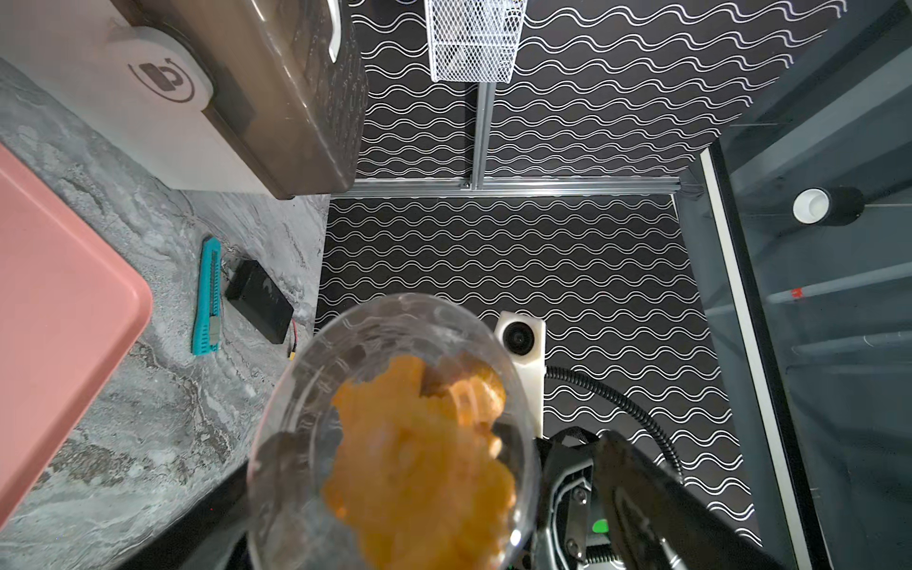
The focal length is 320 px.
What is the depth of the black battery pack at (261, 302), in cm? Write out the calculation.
Real size ~ 6.5 cm
Opposite edges: (247, 318), (277, 287)
Size in the image = sqrt((277 - 247)**2 + (318 - 287)**2) = 43 px
Distance from the camera = focal length * real size / size in the image = 320 * 6.5 / 43 = 48.4 cm
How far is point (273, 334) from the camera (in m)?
0.540
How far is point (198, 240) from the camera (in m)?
0.411
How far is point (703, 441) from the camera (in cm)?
65.7
